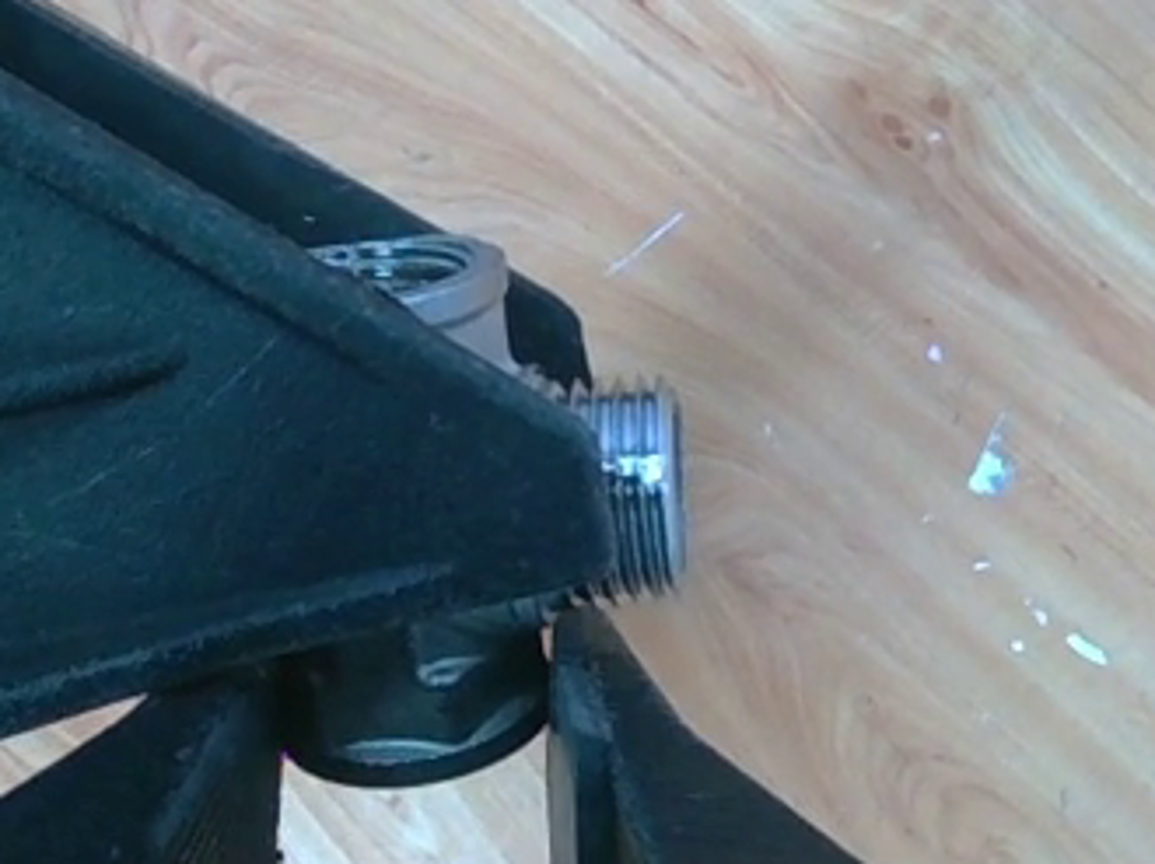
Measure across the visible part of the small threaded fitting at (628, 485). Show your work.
True size ≈ 1.7 cm
Endpoints: (617, 387), (642, 595)
Apparent size = sqrt((642 - 617)^2 + (595 - 387)^2) = 209 px
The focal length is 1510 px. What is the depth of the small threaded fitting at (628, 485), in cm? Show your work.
Distance from the camera = focal length * true size / apparent size = 1510 * 1.7 / 209 = 12.3 cm
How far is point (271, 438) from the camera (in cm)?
11.1
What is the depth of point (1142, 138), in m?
0.328
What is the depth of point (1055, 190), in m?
0.331
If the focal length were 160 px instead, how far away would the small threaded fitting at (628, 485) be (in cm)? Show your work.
Distance from the camera = focal length * true size / apparent size = 160 * 1.7 / 209 = 1.3 cm
